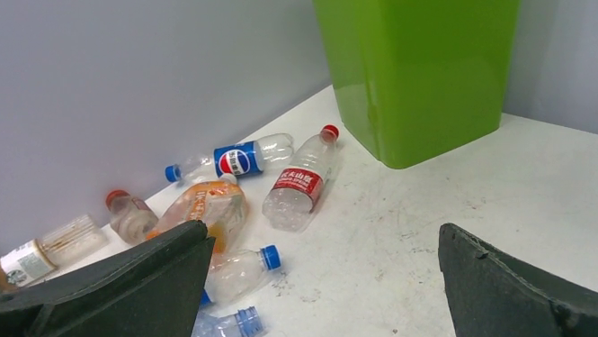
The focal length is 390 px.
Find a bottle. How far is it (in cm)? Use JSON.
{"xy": [290, 202], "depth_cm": 57.2}
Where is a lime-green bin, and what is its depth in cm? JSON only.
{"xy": [417, 20], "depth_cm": 49.8}
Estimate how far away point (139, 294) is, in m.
0.10
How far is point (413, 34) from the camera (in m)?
0.51
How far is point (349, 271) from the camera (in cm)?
50.2
